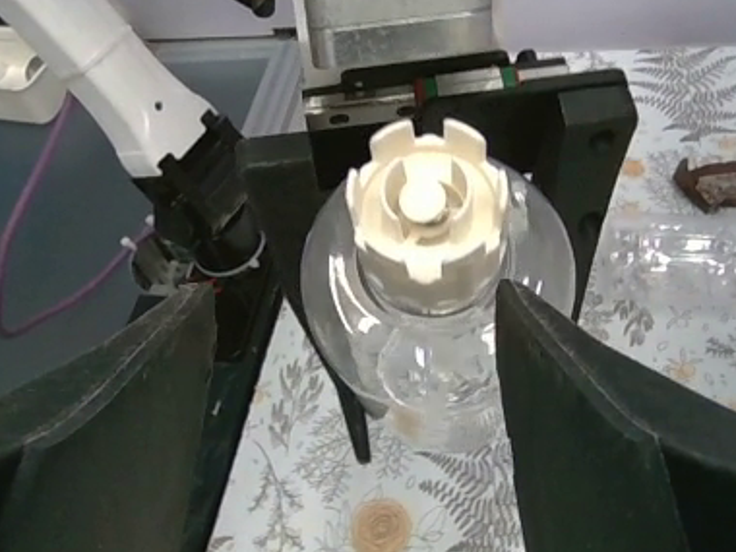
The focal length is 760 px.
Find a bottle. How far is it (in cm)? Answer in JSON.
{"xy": [413, 241], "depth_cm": 14.3}
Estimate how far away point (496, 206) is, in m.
0.142
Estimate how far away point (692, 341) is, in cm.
52.4
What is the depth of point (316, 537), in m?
0.493
